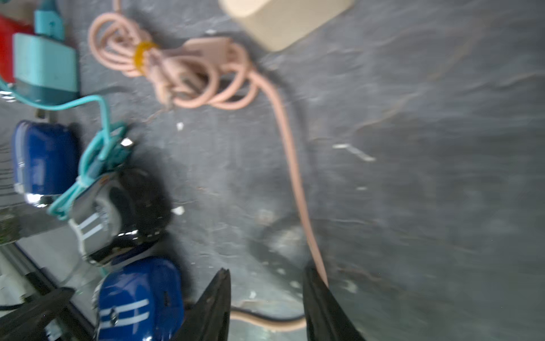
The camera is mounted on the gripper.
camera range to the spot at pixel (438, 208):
7cm.
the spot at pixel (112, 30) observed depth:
12cm.
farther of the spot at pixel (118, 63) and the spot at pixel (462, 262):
The spot at pixel (118, 63).
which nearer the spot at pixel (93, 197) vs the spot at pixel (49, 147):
The spot at pixel (93, 197).
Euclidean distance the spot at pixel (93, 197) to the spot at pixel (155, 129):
5cm.
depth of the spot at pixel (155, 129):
13cm.
